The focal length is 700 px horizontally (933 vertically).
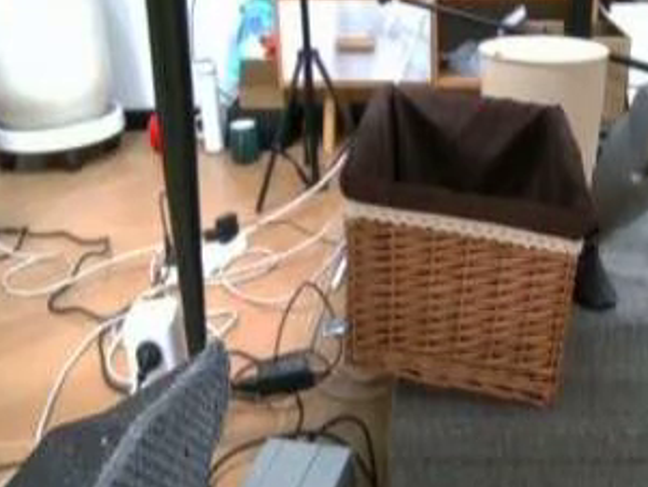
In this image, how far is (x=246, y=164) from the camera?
7.680ft

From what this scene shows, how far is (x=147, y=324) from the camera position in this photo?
1.119m

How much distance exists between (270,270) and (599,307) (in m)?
0.793

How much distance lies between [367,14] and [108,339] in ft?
3.751

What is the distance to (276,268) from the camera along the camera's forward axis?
5.407 ft

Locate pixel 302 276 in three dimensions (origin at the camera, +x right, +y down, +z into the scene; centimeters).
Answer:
(-4.1, 5.6, 160.5)

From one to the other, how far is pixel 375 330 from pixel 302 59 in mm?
1163

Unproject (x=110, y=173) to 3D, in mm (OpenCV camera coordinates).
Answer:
(-643, -156, 2350)

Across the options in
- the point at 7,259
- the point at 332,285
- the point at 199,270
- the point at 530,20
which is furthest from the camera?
the point at 530,20

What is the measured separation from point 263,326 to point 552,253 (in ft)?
2.370

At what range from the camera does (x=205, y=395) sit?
11.8 centimetres

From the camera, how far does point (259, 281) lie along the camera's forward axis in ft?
5.290

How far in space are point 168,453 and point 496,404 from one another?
0.856 metres

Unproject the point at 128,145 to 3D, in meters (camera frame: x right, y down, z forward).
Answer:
(-0.658, -0.247, 2.620)

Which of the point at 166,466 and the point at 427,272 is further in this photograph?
the point at 427,272

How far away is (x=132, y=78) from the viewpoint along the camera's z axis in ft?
8.874

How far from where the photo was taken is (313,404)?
118.6 cm

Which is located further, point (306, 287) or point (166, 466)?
point (306, 287)

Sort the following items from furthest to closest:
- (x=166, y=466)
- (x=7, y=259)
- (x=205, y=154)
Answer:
(x=205, y=154) > (x=7, y=259) > (x=166, y=466)

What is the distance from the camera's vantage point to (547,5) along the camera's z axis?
2.101m

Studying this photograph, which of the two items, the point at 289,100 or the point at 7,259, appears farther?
the point at 289,100

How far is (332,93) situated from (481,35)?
1.608 ft

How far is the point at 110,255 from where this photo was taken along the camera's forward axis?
179.2 cm
